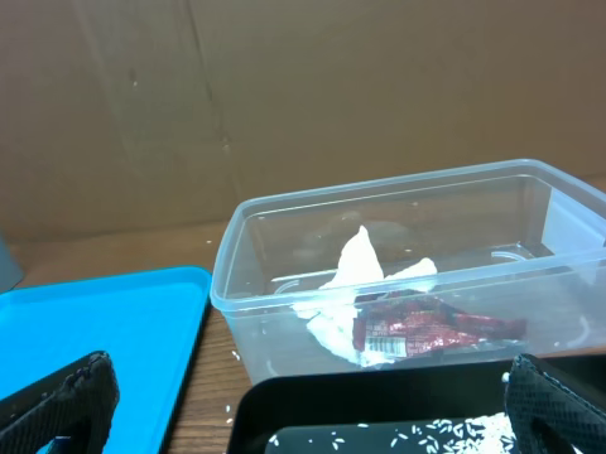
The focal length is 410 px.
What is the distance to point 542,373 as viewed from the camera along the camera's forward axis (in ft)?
0.264

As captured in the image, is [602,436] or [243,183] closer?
[602,436]

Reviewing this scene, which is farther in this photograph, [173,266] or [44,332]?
[173,266]

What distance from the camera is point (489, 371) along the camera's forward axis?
26.4 centimetres

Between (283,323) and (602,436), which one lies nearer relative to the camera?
(602,436)

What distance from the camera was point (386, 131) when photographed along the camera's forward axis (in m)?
0.576

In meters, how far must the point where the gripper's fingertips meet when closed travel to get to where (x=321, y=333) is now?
0.200

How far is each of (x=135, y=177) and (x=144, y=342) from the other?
12.13 inches

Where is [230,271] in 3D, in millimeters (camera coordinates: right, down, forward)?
(-58, 36, 327)

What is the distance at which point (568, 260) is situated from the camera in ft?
0.864

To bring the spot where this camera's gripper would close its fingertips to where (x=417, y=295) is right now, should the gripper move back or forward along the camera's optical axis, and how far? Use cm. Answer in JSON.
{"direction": "forward", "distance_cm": 17.7}

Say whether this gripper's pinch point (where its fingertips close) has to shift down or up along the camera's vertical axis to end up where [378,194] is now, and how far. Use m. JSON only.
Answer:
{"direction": "up", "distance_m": 0.068}

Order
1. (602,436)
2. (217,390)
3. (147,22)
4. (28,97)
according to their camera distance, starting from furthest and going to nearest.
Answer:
(28,97), (147,22), (217,390), (602,436)

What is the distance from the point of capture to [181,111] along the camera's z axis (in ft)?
1.896

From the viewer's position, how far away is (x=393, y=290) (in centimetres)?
26.9

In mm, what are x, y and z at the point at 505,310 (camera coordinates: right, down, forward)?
(140, 58, 280)

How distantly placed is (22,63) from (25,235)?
0.944ft

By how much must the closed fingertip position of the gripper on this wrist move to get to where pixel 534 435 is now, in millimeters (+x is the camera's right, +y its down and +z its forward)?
(46, 9, -12)

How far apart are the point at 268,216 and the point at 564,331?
280 millimetres

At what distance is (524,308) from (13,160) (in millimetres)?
710

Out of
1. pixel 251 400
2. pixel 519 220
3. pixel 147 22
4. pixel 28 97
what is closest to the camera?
pixel 251 400

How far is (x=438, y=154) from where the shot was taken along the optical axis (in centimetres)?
58.6

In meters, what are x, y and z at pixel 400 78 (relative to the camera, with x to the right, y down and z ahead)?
(0.130, -0.197, 0.540)

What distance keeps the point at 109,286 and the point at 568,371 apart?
47.7 cm

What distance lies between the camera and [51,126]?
1.965 feet

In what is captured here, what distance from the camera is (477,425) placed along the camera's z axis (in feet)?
0.884

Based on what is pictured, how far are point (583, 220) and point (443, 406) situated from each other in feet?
0.673
